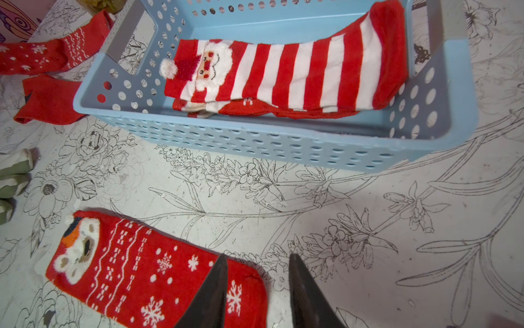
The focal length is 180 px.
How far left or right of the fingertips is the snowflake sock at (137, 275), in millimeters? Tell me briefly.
Maybe 121 millimeters left.
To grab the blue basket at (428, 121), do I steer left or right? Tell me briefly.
Looks like right.
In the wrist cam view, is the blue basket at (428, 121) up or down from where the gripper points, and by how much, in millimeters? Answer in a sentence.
Moving 58 millimeters up aligns it.
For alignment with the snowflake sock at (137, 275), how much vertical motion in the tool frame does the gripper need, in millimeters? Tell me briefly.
Approximately 90 millimeters down.
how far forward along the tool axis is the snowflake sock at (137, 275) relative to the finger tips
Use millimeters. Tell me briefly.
54 millimeters in the pointing direction.
